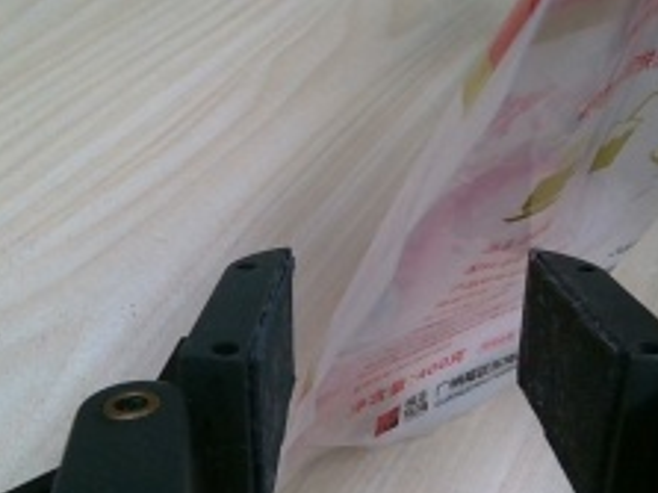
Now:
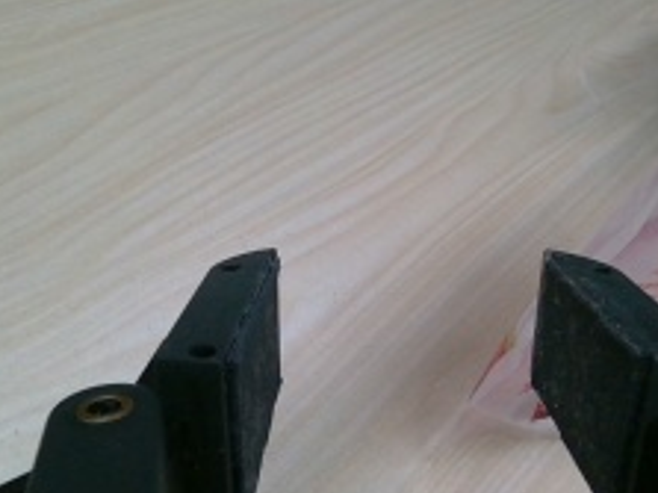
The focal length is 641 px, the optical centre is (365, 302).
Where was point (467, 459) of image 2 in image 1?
[309, 483]
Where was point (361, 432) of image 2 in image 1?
hidden
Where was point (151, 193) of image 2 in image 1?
out of view
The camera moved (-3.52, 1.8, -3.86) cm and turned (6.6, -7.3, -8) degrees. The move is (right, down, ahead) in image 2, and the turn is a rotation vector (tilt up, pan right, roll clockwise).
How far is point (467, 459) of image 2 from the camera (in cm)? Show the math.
Same point in image 1: (309, 483)
Lens distortion: small
With the camera's turn undone = (309, 483) rotated by (-6.6, 7.3, 8) degrees = (359, 560)
Shift in x = 359 - 467 = -108 px
Pixels from centre = 359 - 365 = -6 px
Depth = (focal length · move right - pixels from centre · move ahead) / shift = (641 · (-3.52) - (-6) · (-3.86)) / (-108) = (-2256.32 - 23.16) / (-108) = -2279.48 / (-108) = 21.1 cm
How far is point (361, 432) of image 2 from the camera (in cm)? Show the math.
Same point in image 1: hidden, so can't triangulate
Estimated depth ≈ 20.8 cm
